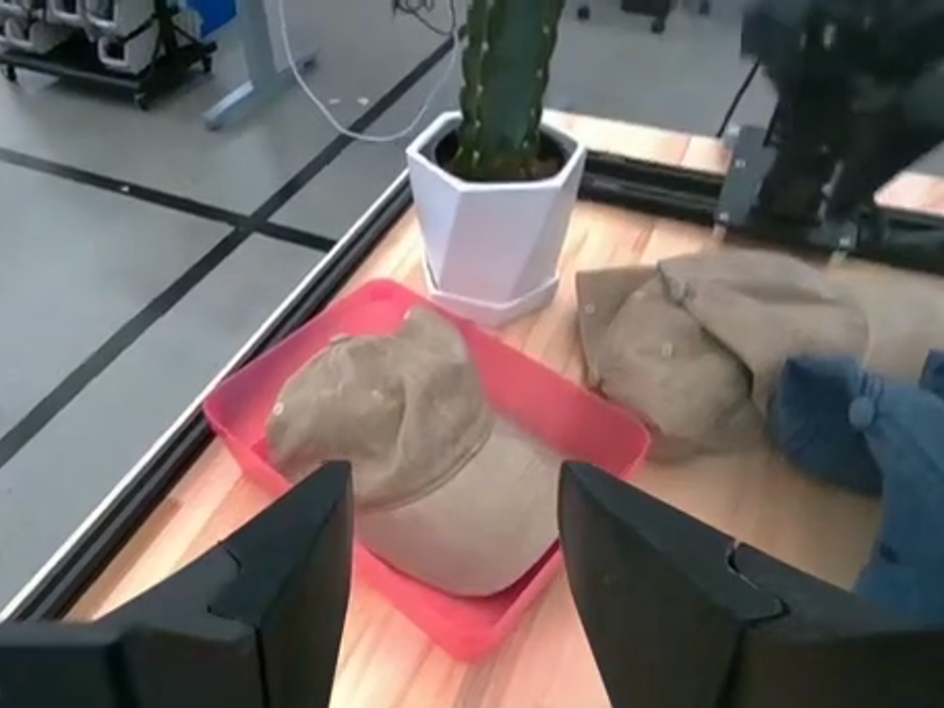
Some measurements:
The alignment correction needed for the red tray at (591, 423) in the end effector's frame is 0.123 meters right and 0.133 meters down.
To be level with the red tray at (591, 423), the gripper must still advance 0.334 meters.
